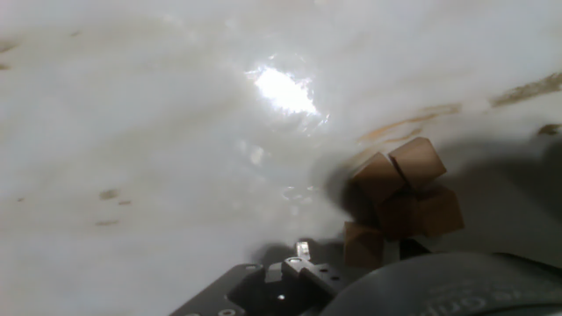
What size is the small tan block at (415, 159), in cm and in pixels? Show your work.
True size: about 2.4 cm
Edge pixels: (406, 143), (429, 182)
Size in the image = sqrt((429 - 406)^2 + (182 - 143)^2) = 45 px
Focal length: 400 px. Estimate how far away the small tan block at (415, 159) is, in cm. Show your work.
Depth = focal length * true size / size in the image = 400 * 2.4 / 45 = 21.3 cm
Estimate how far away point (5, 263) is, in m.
0.242
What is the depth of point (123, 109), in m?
0.232
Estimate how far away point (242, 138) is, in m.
0.228
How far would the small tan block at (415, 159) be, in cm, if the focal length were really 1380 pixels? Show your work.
Depth = focal length * true size / size in the image = 1380 * 2.4 / 45 = 73.6 cm
